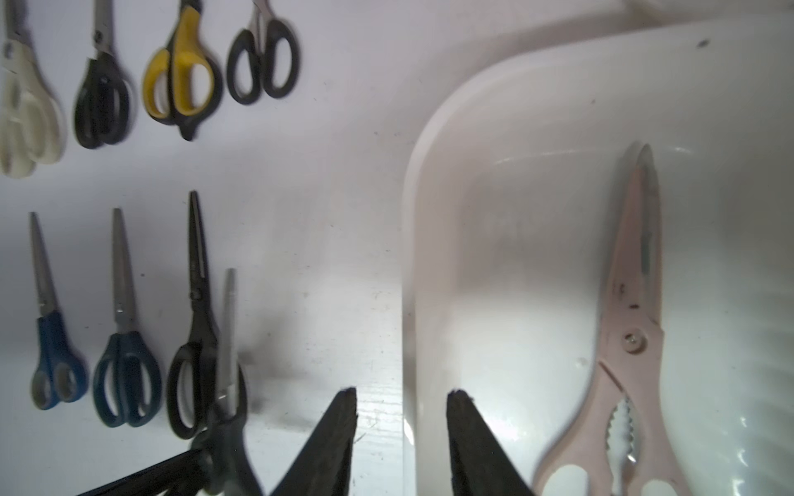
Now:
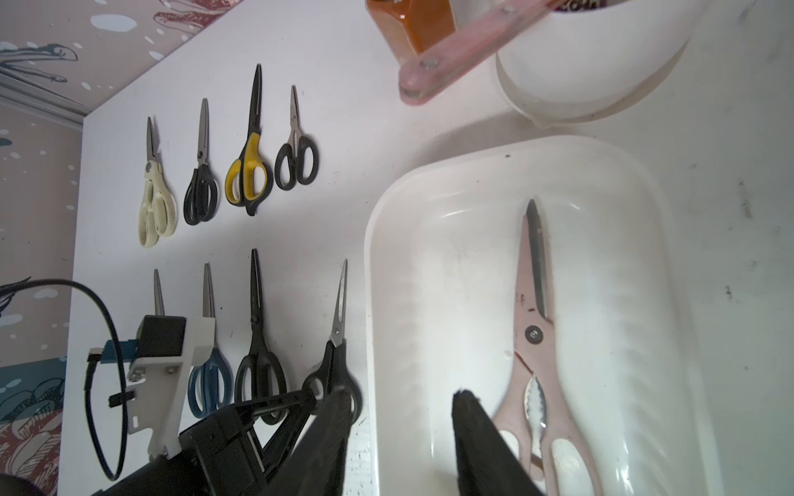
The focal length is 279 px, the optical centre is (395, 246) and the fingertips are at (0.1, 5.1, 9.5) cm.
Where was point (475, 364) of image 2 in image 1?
[530, 374]
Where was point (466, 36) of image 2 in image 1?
out of view
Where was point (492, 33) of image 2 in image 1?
out of view
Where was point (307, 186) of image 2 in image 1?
[281, 100]
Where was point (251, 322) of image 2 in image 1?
[190, 298]
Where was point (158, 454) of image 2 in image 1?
out of view
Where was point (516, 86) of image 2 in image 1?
out of view
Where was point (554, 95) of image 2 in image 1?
out of view
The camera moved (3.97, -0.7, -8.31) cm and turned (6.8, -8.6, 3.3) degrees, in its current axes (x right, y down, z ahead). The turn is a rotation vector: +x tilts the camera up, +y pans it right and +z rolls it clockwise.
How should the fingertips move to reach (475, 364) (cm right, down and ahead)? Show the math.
Same point in image 1: (530, 374)
Lens distortion: small
With the camera's turn undone = (530, 374) rotated by (-6.8, 8.6, -3.3) degrees = (608, 421)
Shift in x = 608 − 475 = 133 px
Pixels from centre = 608 − 395 = 213 px
Depth = (focal length × move right − pixels from centre × move ahead) / shift = (279 × 3.97 − 213 × (-8.31)) / 133 = (1107.63 − (-1770.03)) / 133 = 2877.66 / 133 = 21.6 cm
Right of the camera ≈ 6.3 cm
Down from the camera ≈ 8.6 cm
From the fingertips = (right, down, depth) − fingertips = (6.3, 8.6, 21.6) − (0.1, 5.1, 9.5) = (6.2, 3.5, 12.1) cm
Would closing now pinch that exact spot? no
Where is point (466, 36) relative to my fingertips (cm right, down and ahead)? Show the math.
Same point in image 1: out of view, so can't triangulate
Estimated depth ≈ 10.7 cm
Right of the camera ≈ 2.8 cm
Down from the camera ≈ -7.5 cm
From the fingertips = (right, down, depth) − fingertips = (2.8, -7.5, 10.7) − (0.1, 5.1, 9.5) = (2.7, -12.6, 1.2) cm
Would closing now pinch that exact spot? no
